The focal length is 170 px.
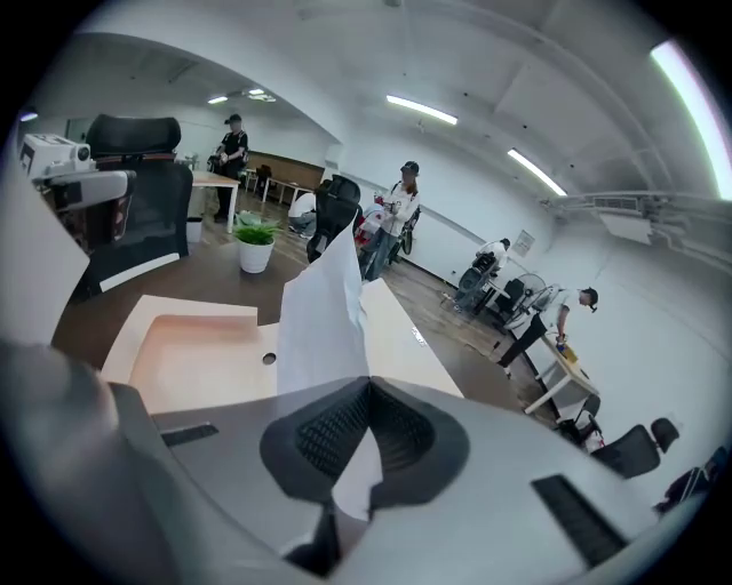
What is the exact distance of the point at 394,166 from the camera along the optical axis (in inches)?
140.25

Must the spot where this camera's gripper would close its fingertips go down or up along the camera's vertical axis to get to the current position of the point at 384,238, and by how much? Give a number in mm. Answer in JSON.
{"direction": "up", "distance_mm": 702}

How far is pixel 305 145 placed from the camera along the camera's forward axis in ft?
12.61

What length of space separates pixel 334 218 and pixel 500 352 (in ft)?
10.56

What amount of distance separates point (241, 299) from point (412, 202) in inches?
74.00

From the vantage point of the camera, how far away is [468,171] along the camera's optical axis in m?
3.10

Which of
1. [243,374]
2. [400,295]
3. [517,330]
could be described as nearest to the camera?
[243,374]

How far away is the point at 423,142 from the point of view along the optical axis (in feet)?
10.22

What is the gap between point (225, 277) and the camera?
389 millimetres

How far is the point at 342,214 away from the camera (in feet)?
4.20

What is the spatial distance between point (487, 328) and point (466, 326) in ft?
2.61

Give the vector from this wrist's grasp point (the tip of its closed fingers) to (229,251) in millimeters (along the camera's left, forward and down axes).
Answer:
(462, 368, -191)

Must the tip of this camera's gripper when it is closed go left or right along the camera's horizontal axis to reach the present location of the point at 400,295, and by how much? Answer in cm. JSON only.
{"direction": "right", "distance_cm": 50.4}

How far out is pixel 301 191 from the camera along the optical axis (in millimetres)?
4263

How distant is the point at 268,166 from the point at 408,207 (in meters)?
5.12

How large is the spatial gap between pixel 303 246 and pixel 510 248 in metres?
4.57

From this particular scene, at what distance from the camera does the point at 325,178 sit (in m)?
4.15

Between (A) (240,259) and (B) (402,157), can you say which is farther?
(B) (402,157)

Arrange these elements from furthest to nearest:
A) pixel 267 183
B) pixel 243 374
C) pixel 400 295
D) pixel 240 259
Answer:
1. pixel 267 183
2. pixel 400 295
3. pixel 240 259
4. pixel 243 374

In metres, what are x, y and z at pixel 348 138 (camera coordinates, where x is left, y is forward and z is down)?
(0.552, 3.546, -3.986)

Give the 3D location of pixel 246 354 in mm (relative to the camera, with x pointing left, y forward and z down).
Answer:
(224, 266, 112)

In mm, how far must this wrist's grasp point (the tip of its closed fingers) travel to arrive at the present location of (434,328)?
2399

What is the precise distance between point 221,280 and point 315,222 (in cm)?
302.7

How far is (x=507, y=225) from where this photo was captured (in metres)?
3.24

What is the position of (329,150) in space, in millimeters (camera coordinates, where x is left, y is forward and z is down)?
(1036, 3679, -3737)

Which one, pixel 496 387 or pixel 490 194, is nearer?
pixel 496 387

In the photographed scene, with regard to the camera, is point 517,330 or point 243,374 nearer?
point 243,374
